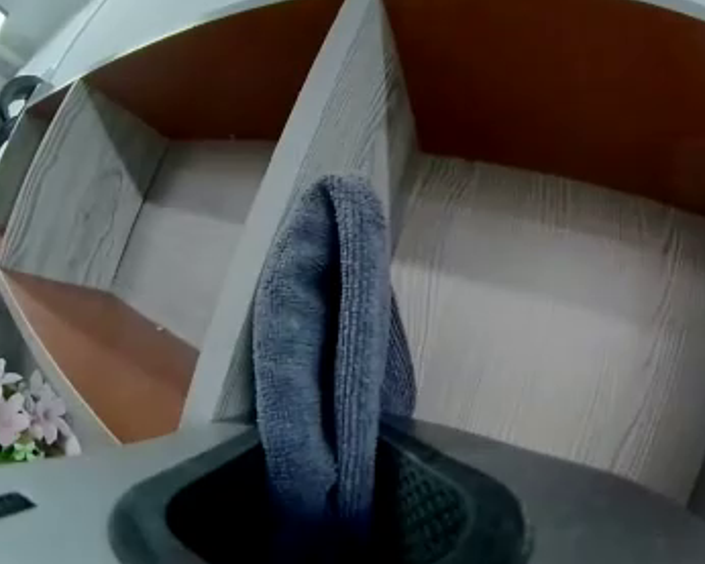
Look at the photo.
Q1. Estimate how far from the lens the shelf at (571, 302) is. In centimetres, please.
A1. 17.5 cm

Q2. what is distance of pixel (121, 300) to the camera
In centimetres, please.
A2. 29.8 cm

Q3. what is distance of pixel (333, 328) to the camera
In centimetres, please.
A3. 8.7 cm

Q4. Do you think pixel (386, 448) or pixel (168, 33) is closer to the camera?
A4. pixel (386, 448)

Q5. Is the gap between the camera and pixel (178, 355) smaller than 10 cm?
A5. no

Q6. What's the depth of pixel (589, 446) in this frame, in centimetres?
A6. 15.4 cm

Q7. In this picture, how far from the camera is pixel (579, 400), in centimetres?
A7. 16.2 cm

